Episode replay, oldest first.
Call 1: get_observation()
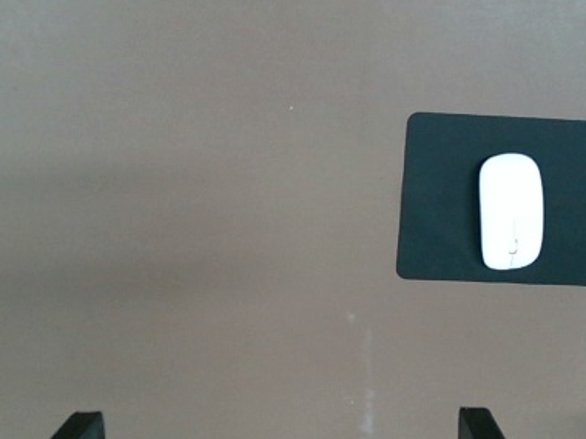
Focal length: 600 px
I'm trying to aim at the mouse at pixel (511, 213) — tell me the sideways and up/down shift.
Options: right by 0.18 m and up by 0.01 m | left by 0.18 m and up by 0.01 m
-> right by 0.18 m and up by 0.01 m
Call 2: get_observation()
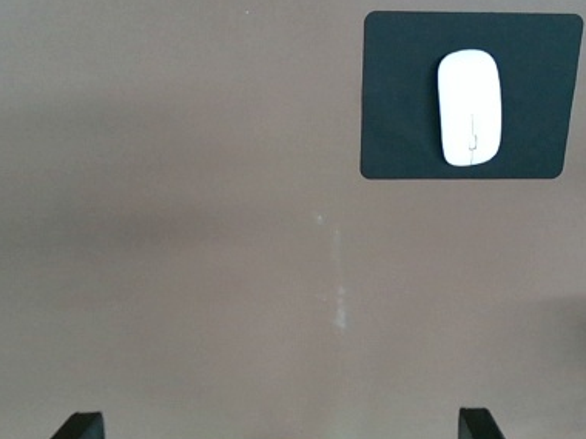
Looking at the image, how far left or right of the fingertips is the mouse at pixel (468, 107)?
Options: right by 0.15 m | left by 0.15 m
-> right by 0.15 m
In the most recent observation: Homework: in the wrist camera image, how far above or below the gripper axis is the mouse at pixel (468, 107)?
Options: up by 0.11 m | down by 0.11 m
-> up by 0.11 m
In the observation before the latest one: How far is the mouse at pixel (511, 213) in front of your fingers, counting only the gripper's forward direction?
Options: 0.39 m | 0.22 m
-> 0.39 m
